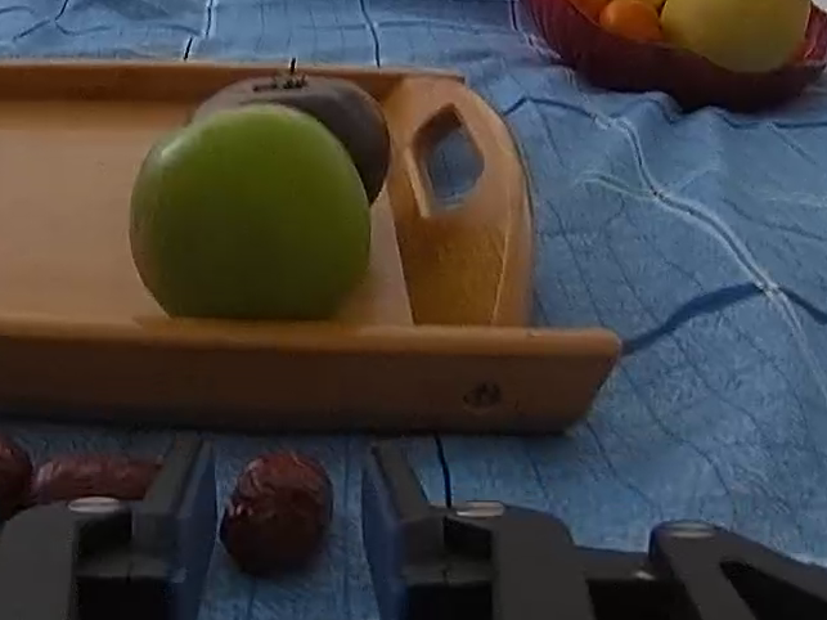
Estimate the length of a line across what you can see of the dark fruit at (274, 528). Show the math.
Actual size: about 2.3 cm
Edges: (259, 575), (299, 454)
Apparent size = sqrt((299 - 259)^2 + (575 - 454)^2) = 127 px
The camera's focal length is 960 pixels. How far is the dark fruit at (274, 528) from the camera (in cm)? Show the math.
Depth = focal length * actual size / apparent size = 960 * 2.3 / 127 = 17.4 cm
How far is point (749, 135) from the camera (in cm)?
43.4
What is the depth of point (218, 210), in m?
0.219
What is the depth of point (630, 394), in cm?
22.8
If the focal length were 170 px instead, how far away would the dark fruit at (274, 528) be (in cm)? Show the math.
Depth = focal length * actual size / apparent size = 170 * 2.3 / 127 = 3.1 cm
